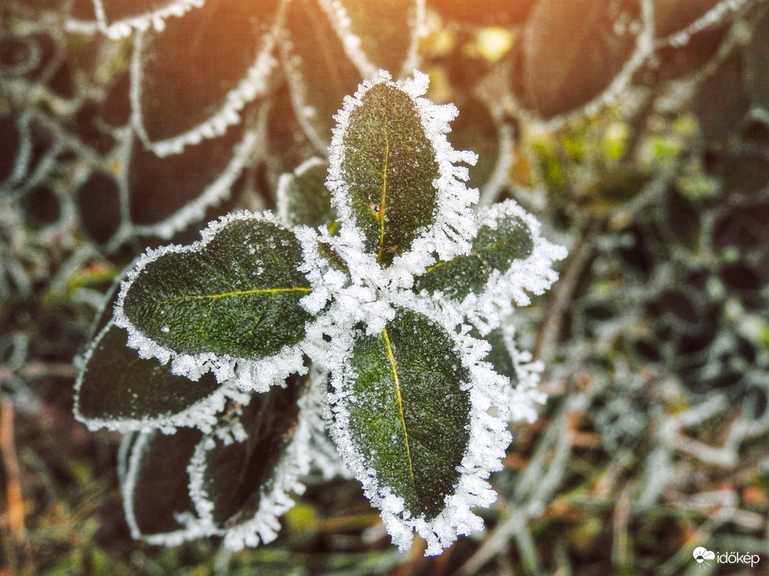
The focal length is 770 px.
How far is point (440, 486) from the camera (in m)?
0.13
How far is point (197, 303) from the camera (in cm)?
13.0
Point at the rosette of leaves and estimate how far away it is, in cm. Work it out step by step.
Location: (336, 318)
Edge pixels: (126, 504), (512, 201)
Size in the image = √((512 − 126)² + (504 − 201)²) = 491 px
Actual size ≈ 8.6 cm
Distance = focal length × actual size ÷ size in the image = 770 × 8.6 ÷ 491 = 13.5 cm
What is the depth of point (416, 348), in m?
0.13
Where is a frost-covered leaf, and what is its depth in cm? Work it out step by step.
Location: (420, 426)
Edge pixels: (400, 308), (438, 553)
Size in the image = √((438 − 400)² + (553 − 308)²) = 248 px
Actual size ≈ 4.2 cm
Distance = focal length × actual size ÷ size in the image = 770 × 4.2 ÷ 248 = 13.0 cm
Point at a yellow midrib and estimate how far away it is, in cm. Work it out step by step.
Location: (400, 401)
Edge pixels: (385, 328), (415, 491)
Size in the image = √((415 − 385)² + (491 − 328)²) = 166 px
Actual size ≈ 2.9 cm
Distance = focal length × actual size ÷ size in the image = 770 × 2.9 ÷ 166 = 13.5 cm
